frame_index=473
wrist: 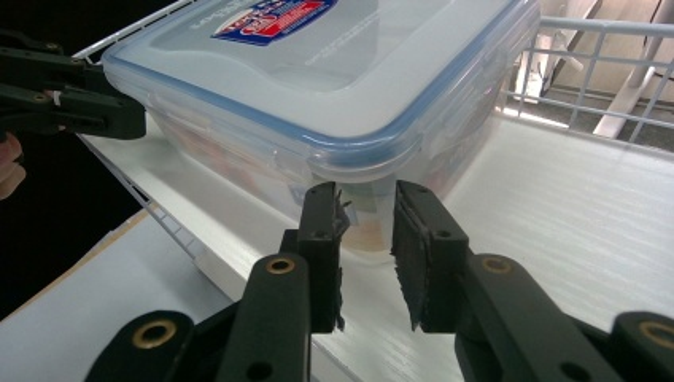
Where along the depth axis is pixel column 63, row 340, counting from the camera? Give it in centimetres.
approx. 39.4 centimetres
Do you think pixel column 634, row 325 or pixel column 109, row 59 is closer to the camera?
pixel column 634, row 325
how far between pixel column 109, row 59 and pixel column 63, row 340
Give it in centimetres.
approx. 37.6 centimetres
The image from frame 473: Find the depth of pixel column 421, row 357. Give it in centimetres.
approx. 11.5 centimetres
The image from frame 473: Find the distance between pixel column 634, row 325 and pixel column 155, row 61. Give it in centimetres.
approx. 19.9 centimetres
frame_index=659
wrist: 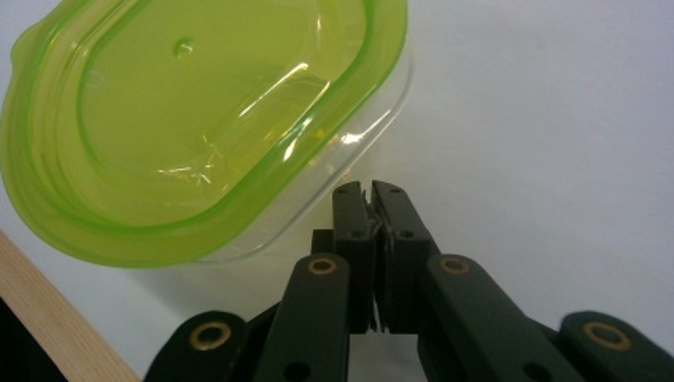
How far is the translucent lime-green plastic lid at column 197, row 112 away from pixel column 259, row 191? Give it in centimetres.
approx. 6.3 centimetres
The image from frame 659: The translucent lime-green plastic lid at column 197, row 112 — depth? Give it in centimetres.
approx. 16.4 centimetres
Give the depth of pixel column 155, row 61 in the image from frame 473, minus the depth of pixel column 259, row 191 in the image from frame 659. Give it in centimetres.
4.0 centimetres
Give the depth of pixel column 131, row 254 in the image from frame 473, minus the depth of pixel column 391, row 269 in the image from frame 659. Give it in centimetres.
38.8 centimetres
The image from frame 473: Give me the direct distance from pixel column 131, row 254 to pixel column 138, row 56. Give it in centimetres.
approx. 36.9 centimetres
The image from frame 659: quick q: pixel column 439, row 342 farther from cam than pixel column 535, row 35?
no
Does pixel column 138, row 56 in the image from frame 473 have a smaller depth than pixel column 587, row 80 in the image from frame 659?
no
